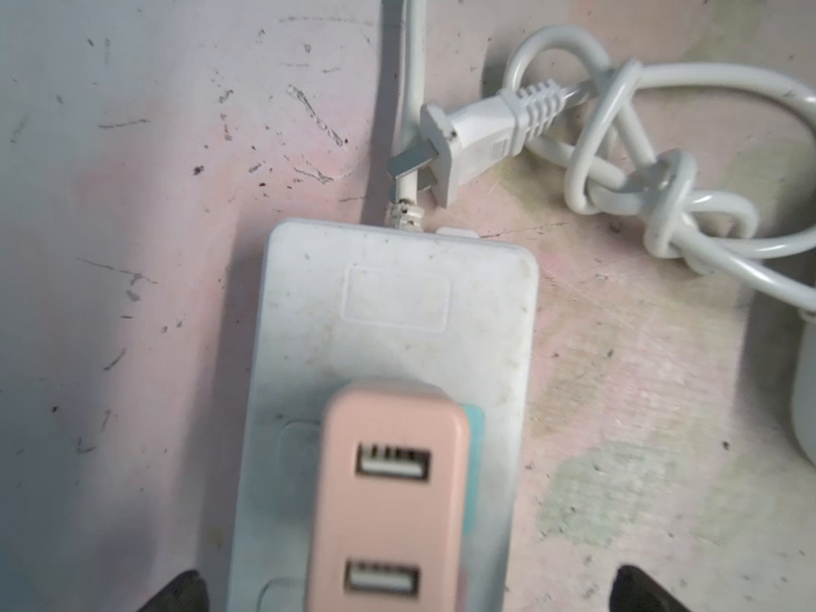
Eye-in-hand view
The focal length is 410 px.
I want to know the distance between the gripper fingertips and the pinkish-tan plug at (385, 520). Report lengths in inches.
1.3
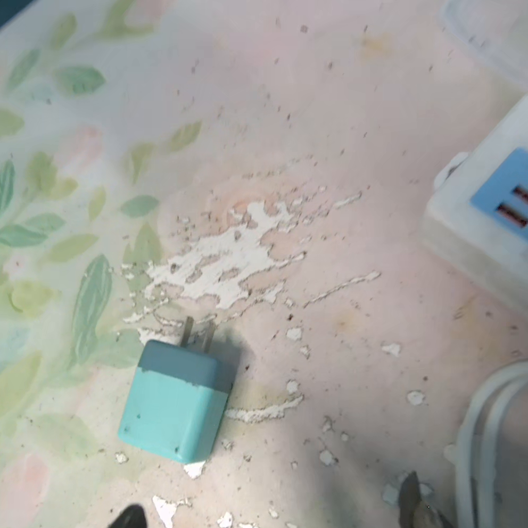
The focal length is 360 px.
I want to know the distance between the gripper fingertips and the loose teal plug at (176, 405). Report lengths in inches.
3.1
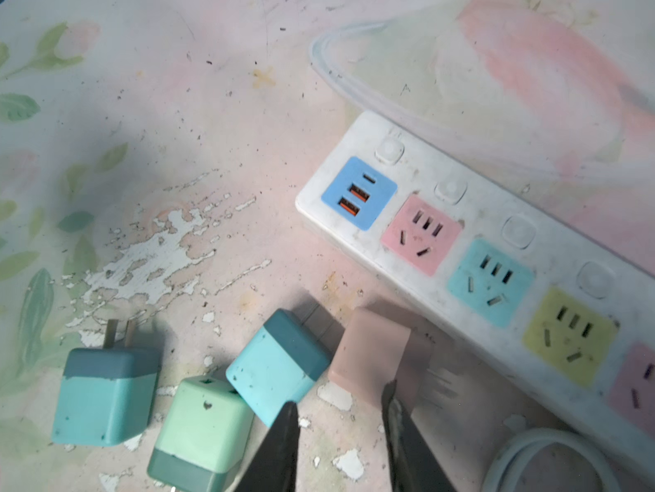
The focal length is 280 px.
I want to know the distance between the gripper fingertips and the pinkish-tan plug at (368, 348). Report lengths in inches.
2.0
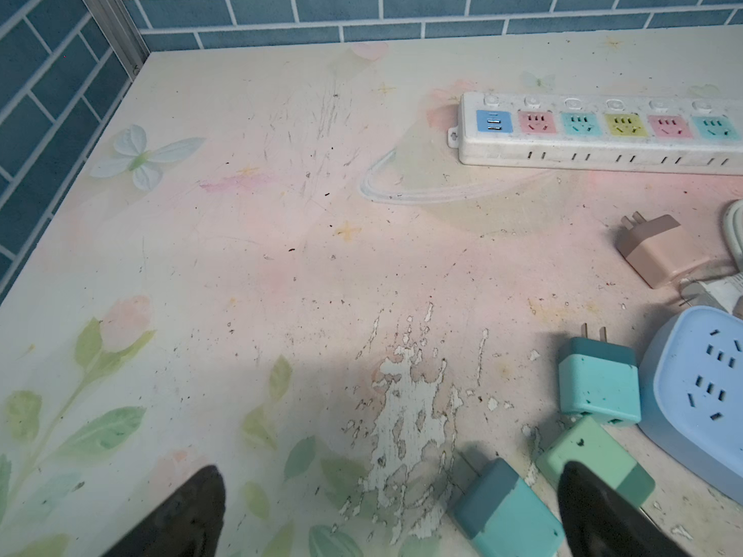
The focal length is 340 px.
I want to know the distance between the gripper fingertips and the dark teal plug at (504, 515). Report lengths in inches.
4.8
